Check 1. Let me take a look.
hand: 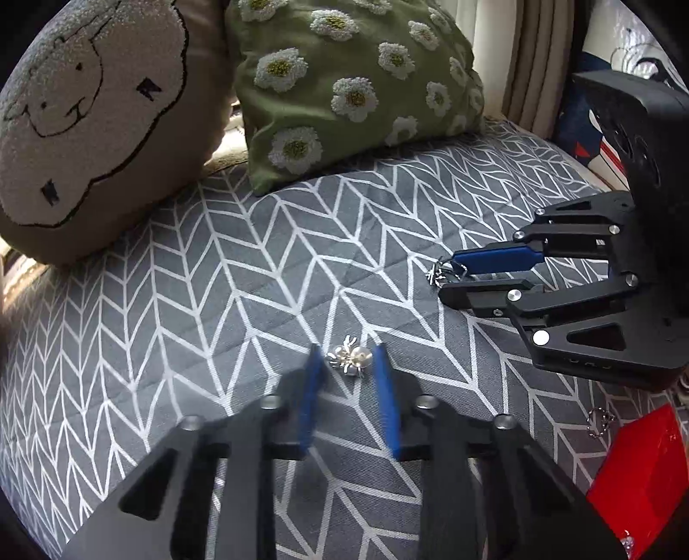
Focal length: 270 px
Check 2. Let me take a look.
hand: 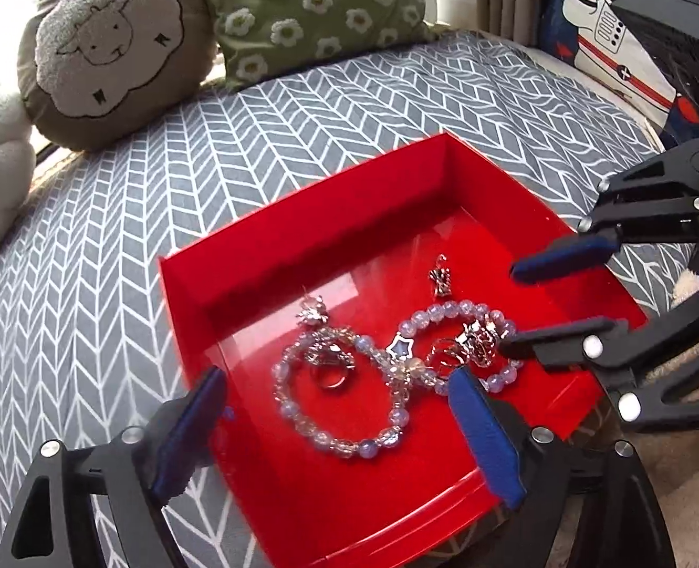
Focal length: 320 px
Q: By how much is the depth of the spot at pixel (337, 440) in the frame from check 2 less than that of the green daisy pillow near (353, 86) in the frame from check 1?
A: 4.0 centimeters
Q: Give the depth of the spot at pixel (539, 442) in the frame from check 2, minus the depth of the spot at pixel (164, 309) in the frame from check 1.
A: -7.2 centimeters
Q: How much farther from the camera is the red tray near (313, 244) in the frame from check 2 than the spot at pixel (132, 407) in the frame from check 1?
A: 10.4 centimeters
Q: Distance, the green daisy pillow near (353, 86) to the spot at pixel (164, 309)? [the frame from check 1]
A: 23.1 centimeters
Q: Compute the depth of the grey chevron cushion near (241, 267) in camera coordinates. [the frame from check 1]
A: 16.1 centimeters
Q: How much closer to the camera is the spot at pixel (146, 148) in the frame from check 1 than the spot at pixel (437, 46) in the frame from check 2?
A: 29.4 centimeters
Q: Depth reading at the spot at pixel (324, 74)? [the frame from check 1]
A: 17.4 centimeters
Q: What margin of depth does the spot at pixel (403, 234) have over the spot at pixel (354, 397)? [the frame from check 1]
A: 6.4 centimeters
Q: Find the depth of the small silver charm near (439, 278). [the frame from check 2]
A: 18.9 centimeters
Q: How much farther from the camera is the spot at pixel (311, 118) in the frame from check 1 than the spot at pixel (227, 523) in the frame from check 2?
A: 6.4 centimeters
